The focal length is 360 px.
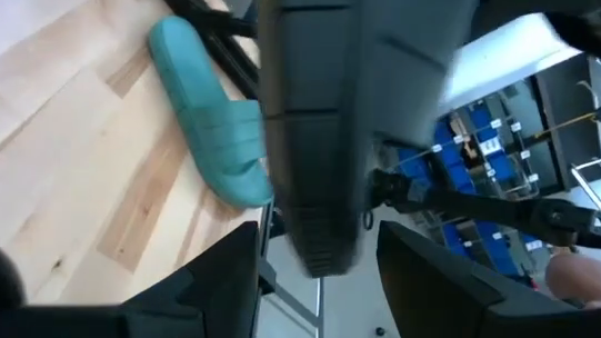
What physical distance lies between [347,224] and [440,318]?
0.04 metres

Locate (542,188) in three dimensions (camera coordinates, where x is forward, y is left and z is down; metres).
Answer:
(4.488, -2.967, 0.240)

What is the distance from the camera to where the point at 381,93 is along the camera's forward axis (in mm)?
93

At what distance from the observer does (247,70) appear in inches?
24.35

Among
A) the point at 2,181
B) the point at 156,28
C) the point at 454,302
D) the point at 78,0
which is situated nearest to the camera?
the point at 454,302

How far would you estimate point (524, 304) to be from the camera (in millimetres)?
59

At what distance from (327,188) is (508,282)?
0.155ft

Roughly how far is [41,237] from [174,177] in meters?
0.15

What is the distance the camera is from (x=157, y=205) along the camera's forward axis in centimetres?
34.9

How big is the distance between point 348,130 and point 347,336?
2358mm

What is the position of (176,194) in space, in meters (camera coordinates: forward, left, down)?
(0.376, 0.132, 0.026)

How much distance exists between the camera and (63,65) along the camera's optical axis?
0.32m

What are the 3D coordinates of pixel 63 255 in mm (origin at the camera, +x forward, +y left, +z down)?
(253, 173, 63)

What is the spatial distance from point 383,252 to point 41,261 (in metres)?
0.25

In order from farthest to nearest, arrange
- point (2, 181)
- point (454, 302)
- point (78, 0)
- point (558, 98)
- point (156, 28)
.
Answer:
point (558, 98), point (156, 28), point (78, 0), point (2, 181), point (454, 302)

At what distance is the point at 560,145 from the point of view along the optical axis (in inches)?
168.44

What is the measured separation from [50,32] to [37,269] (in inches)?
8.60

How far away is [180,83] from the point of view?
421mm

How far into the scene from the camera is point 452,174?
15.326 ft

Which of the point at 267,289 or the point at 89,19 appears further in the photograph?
the point at 267,289

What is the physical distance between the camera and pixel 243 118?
0.44 meters

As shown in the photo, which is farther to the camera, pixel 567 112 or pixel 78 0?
pixel 567 112
